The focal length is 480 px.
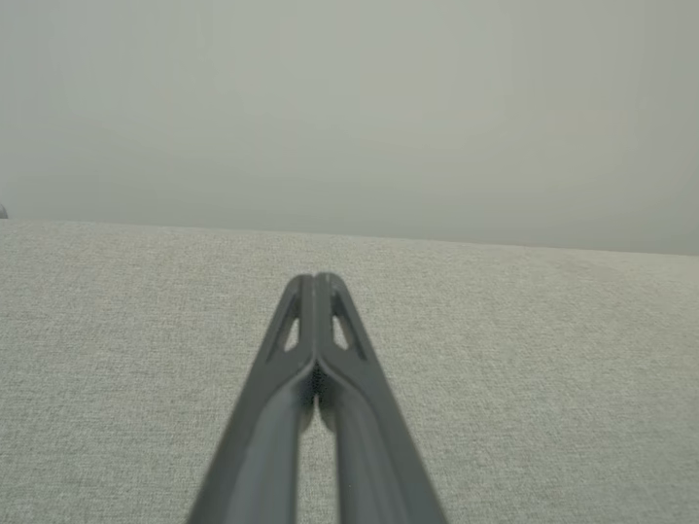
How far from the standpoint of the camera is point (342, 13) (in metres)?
0.565

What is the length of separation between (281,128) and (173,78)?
0.152 meters

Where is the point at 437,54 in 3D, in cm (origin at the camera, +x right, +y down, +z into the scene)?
(11.0, -25.9, 60.4)

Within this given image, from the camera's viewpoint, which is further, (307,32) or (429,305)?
(307,32)

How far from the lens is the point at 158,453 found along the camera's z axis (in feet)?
0.752

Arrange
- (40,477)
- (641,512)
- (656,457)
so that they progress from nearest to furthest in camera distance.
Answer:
(40,477), (641,512), (656,457)

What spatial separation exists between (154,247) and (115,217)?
347 mm

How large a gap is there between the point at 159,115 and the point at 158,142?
1.52 inches

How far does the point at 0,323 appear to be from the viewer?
0.283m

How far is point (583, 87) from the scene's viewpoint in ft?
2.121

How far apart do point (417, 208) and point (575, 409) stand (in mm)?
454

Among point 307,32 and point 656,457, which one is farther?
point 307,32

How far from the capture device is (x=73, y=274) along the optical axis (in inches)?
13.41

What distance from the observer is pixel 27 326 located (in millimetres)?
285

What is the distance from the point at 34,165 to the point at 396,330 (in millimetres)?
588

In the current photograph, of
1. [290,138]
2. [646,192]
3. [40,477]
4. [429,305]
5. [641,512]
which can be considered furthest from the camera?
[646,192]

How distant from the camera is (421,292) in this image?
1.286 ft

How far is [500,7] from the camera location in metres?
0.581

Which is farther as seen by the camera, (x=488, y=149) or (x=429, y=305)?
(x=488, y=149)

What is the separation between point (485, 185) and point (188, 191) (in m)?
0.432

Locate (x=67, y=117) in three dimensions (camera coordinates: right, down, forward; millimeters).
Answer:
(-377, -195, 595)

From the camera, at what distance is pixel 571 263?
1.659 ft

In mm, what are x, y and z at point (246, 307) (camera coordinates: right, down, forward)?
(-73, 32, 335)
